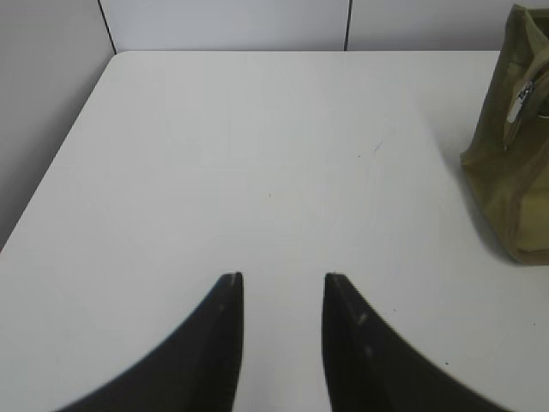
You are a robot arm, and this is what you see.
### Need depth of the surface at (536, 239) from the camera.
I'd say 0.387 m.

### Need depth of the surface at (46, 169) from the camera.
I'd say 0.561 m.

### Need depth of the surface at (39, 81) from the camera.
I'd say 0.534 m.

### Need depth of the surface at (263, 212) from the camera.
I'd say 0.455 m.

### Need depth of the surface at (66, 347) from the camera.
I'd say 0.357 m.

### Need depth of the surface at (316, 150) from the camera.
I'd say 0.523 m.

